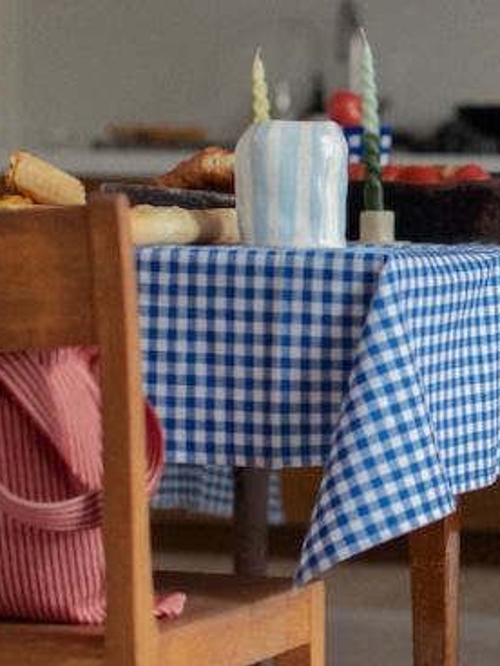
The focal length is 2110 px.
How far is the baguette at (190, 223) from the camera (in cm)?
191.7
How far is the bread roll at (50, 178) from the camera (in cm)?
209.6
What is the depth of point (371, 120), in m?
2.123
